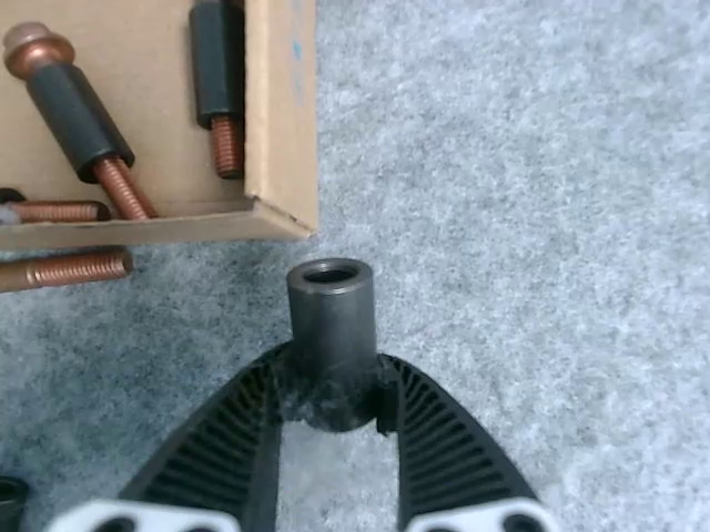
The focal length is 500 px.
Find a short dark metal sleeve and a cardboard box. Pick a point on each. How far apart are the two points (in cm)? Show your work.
Short dark metal sleeve: pixel (82, 126), depth ~ 15.3 cm
Cardboard box: pixel (131, 43), depth ~ 16.9 cm
Offset across the image ~ 3.3 cm
Depth offset = 16.9 - 15.3 = 1.6 cm
Straight-line distance = sqrt(offset across the image**2 + depth offset**2) = sqrt(3.3**2 + 1.6**2) = 3.7 cm
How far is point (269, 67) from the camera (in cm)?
11.2
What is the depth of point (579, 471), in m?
0.146
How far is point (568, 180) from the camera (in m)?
0.152
